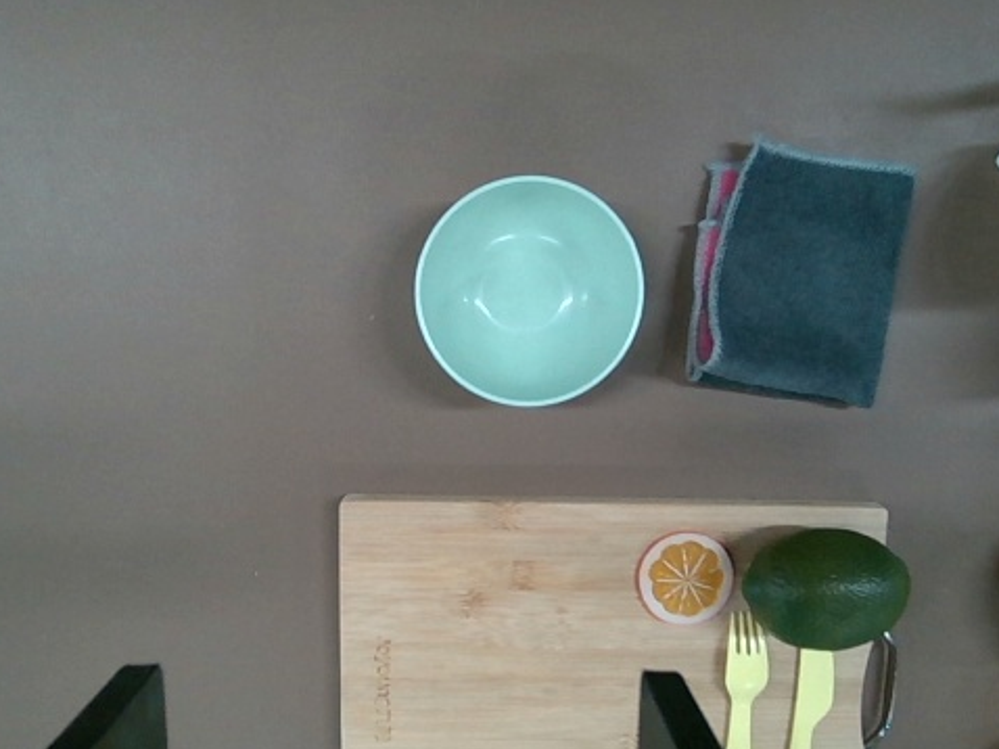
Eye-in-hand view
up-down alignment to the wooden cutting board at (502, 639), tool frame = down: 0.125m
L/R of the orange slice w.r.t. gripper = right
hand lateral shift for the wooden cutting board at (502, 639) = right: 0.038m
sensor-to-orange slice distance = 0.483m
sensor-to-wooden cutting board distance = 0.493m
